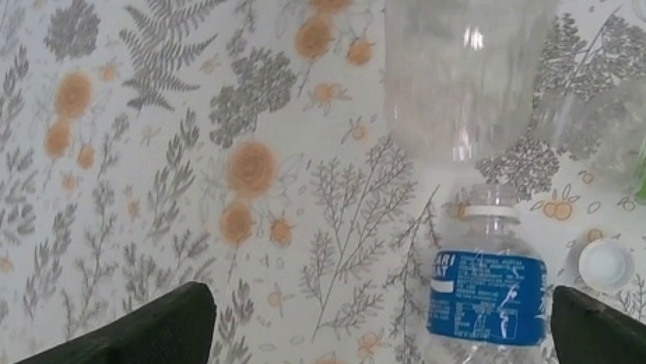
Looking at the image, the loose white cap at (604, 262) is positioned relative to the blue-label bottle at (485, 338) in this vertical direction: up.
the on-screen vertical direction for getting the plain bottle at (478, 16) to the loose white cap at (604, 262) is down
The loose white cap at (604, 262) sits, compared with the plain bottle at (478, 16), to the right in the photo.
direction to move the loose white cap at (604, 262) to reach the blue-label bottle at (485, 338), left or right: left
